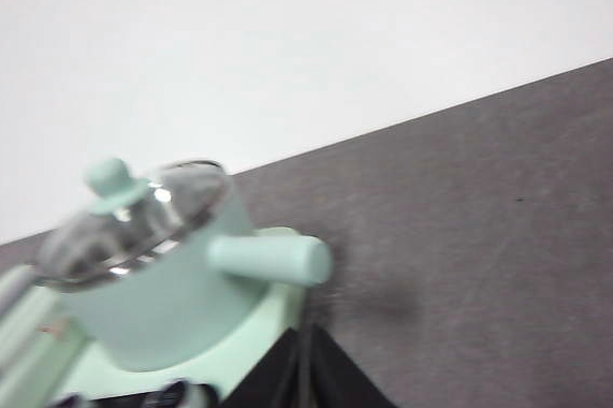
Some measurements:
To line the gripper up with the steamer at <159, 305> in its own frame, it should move 9.5 cm to the left and 9.2 cm down.
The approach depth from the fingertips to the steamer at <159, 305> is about 17.6 cm.
